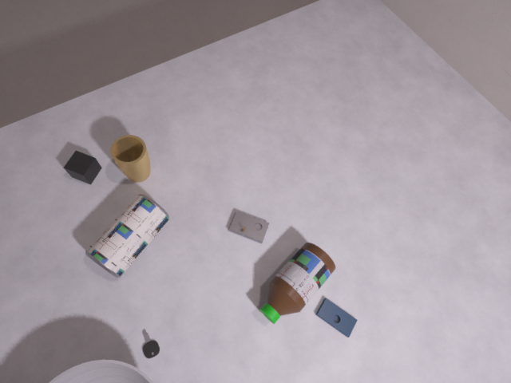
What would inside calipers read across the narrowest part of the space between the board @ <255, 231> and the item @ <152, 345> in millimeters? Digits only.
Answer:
202
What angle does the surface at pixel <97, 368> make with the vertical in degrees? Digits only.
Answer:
21
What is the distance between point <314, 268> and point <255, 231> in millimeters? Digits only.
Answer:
123
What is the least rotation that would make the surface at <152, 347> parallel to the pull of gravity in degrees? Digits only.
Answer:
90
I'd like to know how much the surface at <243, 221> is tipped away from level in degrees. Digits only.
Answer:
0
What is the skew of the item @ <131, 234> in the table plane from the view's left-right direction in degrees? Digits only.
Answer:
56
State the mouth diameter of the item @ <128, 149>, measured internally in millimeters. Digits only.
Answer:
46
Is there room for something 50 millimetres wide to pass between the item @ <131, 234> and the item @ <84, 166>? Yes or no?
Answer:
Yes
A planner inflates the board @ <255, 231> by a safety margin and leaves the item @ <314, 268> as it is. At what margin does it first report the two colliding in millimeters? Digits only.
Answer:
57
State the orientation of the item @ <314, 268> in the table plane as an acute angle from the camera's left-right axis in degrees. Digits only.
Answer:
46
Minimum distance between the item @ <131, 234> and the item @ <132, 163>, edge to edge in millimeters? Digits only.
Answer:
38
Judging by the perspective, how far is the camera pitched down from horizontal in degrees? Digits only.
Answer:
65
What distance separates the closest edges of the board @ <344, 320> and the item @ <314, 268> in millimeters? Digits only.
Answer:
27
